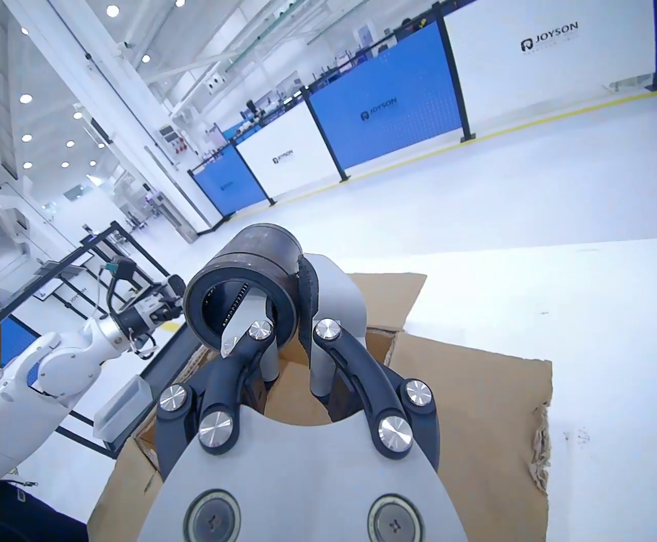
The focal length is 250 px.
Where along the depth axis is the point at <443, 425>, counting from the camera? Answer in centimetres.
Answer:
Looks like 17.5 centimetres.
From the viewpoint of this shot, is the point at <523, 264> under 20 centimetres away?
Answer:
no
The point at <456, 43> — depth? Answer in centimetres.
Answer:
Maybe 188.3 centimetres.
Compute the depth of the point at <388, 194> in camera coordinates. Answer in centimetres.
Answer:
Approximately 230.4 centimetres.
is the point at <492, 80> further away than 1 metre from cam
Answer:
yes
